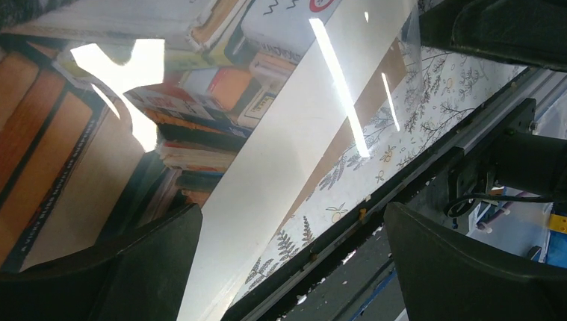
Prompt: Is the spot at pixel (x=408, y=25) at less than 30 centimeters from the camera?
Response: Yes

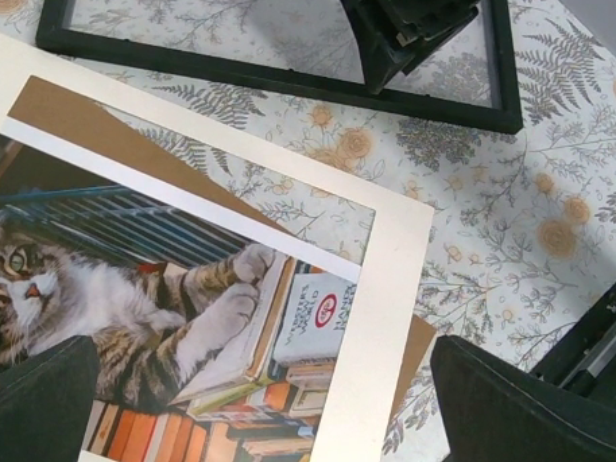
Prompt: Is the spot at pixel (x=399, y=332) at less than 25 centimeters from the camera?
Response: No

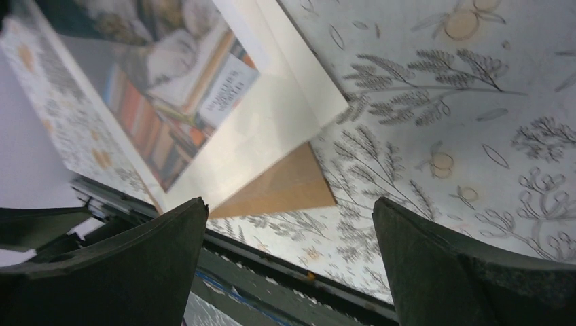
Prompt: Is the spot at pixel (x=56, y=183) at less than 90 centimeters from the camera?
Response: Yes

